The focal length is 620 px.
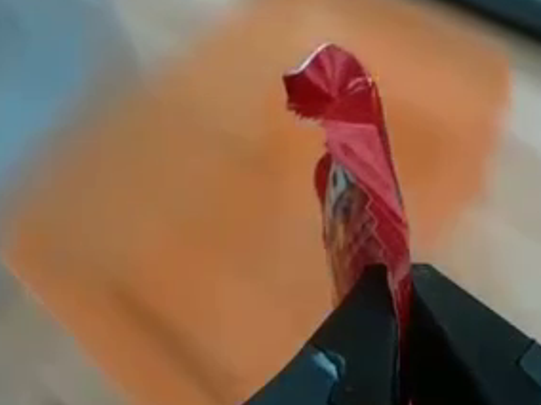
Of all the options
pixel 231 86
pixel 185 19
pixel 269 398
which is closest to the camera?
pixel 269 398

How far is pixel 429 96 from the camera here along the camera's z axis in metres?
0.286

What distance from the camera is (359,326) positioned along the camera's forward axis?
0.078 meters

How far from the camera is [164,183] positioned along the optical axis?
30.1 centimetres

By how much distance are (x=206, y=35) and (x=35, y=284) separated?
0.166 m

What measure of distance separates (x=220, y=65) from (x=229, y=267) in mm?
103

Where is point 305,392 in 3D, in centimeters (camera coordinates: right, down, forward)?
(0.4, 1.9, 6.3)

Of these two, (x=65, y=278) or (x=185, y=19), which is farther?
(x=185, y=19)

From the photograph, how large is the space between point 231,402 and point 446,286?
0.626 feet

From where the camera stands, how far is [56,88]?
379mm

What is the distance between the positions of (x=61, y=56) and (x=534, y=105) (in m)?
0.276

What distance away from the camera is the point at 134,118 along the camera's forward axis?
32.8 cm

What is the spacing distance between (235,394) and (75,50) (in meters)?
0.236

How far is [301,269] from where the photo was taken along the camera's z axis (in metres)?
0.283

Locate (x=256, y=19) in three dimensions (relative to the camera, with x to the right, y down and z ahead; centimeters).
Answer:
(-0.6, -8.9, 30.2)

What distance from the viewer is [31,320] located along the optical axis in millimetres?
314

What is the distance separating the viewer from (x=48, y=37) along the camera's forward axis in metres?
0.401

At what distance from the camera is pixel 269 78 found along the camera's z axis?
306mm

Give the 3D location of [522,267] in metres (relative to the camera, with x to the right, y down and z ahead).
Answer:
(0.108, 0.028, 0.253)

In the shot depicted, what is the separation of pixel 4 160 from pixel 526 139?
281 millimetres

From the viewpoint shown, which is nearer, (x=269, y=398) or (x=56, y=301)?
(x=269, y=398)

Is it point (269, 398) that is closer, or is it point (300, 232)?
point (269, 398)

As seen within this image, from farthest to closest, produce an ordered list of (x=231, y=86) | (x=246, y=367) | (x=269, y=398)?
(x=231, y=86), (x=246, y=367), (x=269, y=398)
